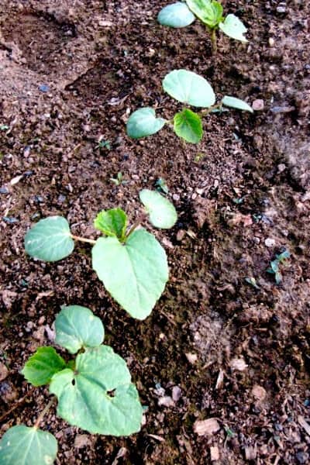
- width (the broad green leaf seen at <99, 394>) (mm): 54
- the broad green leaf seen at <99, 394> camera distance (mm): 412
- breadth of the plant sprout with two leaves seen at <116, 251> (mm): 91
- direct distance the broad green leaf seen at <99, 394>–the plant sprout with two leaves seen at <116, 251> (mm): 91
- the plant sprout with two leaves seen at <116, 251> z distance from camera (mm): 443
